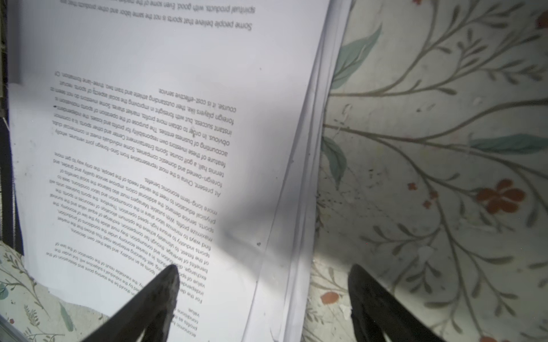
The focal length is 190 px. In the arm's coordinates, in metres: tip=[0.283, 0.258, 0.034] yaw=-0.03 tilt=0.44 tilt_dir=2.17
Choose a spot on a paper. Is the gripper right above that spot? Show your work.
Paper: at (134, 86)
Where the gripper would land: (272, 251)
Gap right in the image ≈ -0.088 m
Gap up in the image ≈ 0.094 m
Image right, in the arm's axes = (cos(yaw), sin(yaw)) = (cos(-0.03), sin(-0.03)) = (1.000, -0.030)
Image up, in the arm's axes = (-sin(yaw), cos(yaw)) = (0.030, 1.000)
Move = gap right × image right + gap up × image up = -0.088 × (1.000, -0.030) + 0.094 × (0.030, 1.000) = (-0.085, 0.097) m
New position = tip + move = (0.283, 0.258) + (-0.085, 0.097) = (0.198, 0.355) m
Distance to move = √((-0.085)² + 0.097²) = 0.129 m
Lined up (within 0.02 m)? 0.129 ≥ 0.02, so no
